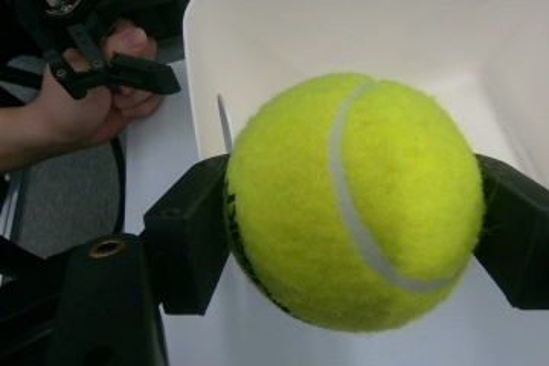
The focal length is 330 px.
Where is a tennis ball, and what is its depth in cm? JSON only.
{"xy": [356, 206], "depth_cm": 6.5}
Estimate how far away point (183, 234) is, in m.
0.070
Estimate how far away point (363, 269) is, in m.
0.066
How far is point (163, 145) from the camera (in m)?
0.333
